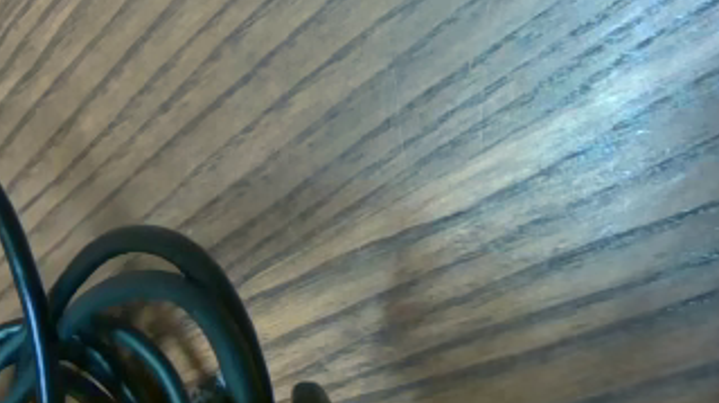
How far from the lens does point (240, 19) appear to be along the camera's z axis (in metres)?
0.148

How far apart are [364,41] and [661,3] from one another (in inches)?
1.98

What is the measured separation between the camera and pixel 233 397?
8.6cm

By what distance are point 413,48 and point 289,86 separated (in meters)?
0.027

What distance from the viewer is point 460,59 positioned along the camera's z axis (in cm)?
12.9

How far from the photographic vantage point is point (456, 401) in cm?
13.5

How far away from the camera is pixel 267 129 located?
5.82 inches

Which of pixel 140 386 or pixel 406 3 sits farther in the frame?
pixel 140 386

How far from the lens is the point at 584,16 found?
0.391ft

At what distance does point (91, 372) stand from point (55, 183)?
49 millimetres

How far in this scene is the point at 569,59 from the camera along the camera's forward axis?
4.76 inches

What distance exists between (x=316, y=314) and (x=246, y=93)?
0.154 feet

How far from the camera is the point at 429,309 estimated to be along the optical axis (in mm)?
136

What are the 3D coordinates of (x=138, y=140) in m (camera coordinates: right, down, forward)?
(-0.051, -0.014, 0.164)

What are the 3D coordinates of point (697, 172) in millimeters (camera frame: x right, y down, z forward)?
(50, -5, 115)

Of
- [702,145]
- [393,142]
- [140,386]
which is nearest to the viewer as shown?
[702,145]

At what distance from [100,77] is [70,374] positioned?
0.069 m

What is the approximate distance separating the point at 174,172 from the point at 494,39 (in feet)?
0.247

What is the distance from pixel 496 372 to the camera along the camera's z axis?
0.131 metres

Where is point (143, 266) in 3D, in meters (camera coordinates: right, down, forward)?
(-0.049, 0.015, 0.163)

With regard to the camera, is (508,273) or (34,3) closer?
(508,273)

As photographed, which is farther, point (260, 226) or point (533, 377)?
point (260, 226)

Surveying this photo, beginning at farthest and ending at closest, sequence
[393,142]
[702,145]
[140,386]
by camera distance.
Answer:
[140,386], [393,142], [702,145]
